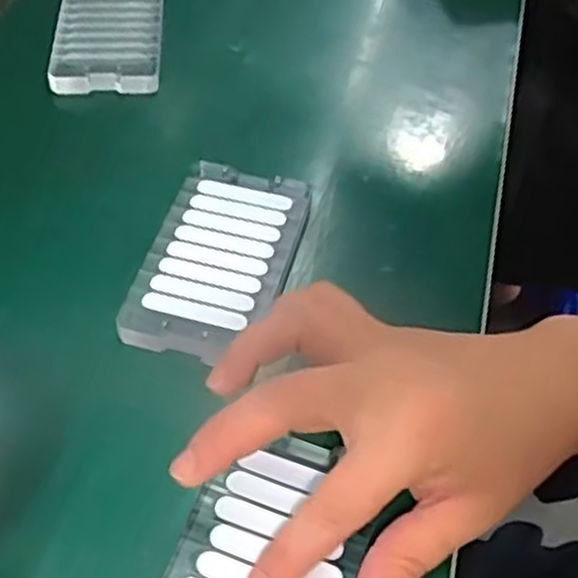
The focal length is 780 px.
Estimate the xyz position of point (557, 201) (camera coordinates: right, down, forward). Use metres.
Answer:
(0.234, -0.075, 0.725)

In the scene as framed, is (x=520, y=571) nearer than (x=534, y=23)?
Yes

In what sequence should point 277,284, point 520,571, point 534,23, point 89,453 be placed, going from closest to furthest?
point 89,453 → point 277,284 → point 520,571 → point 534,23

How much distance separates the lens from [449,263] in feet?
1.342

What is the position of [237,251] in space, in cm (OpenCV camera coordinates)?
(-2.6, -1.8, 38.5)

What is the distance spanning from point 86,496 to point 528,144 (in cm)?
51.3

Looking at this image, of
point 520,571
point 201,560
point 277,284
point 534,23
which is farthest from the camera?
point 534,23

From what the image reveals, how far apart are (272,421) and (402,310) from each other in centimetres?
14.0

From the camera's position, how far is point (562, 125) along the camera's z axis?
66.0cm

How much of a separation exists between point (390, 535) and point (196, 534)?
0.073 metres

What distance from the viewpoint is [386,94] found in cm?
49.8

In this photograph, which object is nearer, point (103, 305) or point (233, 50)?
point (103, 305)

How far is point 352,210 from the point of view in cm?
42.0

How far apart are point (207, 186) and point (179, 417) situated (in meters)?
0.138

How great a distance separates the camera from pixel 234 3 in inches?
21.22

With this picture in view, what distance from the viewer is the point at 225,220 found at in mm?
398

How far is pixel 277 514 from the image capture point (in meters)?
0.295

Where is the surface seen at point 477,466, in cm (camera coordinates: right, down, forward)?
(6.6, 6.3, 27.8)

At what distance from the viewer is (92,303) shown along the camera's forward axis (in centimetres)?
37.9

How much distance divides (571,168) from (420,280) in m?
0.352

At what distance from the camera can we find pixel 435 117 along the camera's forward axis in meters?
0.484

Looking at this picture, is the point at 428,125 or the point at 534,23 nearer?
the point at 428,125

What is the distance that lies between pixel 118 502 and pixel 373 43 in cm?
35.4
